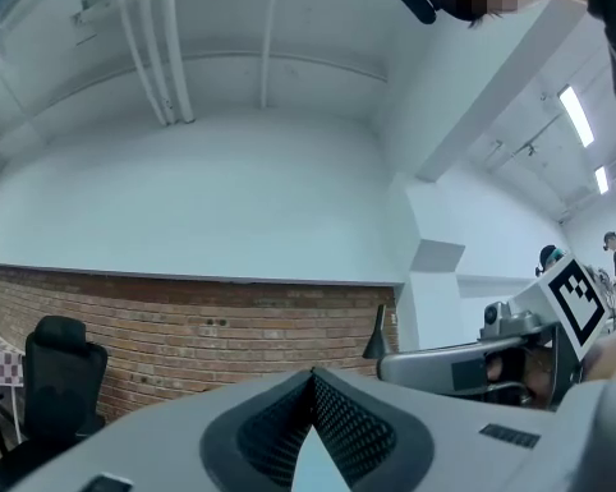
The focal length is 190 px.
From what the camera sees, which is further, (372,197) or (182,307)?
(372,197)

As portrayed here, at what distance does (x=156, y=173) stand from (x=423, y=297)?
1.91m

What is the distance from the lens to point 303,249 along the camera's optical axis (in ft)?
3.47

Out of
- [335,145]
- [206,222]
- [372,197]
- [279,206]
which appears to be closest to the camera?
[206,222]

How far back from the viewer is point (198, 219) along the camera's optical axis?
1.03 m

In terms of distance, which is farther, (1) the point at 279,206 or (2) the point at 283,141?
(2) the point at 283,141

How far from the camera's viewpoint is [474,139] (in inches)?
36.57

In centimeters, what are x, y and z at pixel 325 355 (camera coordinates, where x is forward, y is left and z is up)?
(94.2, -9.3, -60.0)

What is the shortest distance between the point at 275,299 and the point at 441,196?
1.30m

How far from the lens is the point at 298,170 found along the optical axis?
1317 mm

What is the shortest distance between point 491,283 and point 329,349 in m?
1.66

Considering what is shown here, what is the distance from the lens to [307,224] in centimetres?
113.4

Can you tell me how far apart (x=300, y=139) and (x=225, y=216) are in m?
0.90

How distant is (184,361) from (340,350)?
0.86m

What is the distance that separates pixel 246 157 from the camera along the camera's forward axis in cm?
129.4

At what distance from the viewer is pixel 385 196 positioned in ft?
4.44

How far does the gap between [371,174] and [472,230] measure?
106.4cm

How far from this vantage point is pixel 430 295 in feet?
3.28

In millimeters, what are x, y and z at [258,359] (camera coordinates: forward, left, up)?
(882, 263, -588)

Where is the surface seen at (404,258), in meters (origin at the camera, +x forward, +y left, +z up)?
(1.099, -0.589, -0.068)

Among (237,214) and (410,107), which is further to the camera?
(410,107)

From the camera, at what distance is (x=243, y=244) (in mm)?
1011

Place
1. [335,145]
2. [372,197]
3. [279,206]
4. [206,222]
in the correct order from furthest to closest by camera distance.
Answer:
[335,145], [372,197], [279,206], [206,222]
